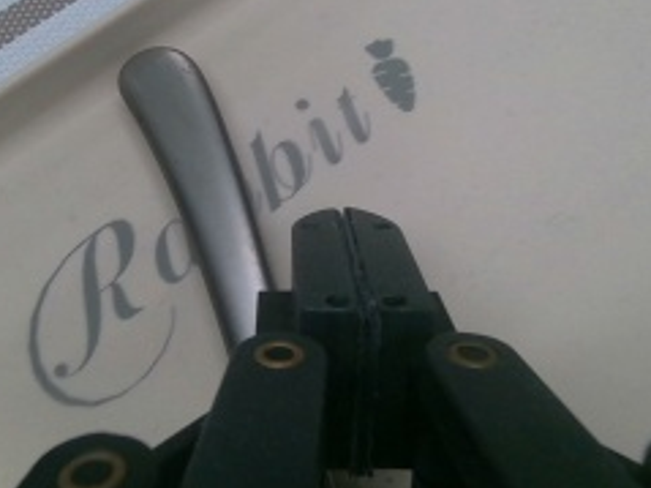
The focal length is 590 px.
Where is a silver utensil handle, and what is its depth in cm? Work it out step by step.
Location: (167, 94)
Edge pixels: (177, 204), (240, 177)
Size in pixels = √((240 - 177)² + (204 - 177)²) = 69 px
Real size ≈ 1.4 cm
Distance from the camera = focal length · real size / size in pixels = 590 · 1.4 / 69 = 12.0 cm
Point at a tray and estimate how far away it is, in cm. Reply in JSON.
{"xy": [543, 77], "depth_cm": 12.8}
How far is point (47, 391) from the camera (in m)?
0.110
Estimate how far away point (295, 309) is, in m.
0.078
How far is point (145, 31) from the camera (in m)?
0.138
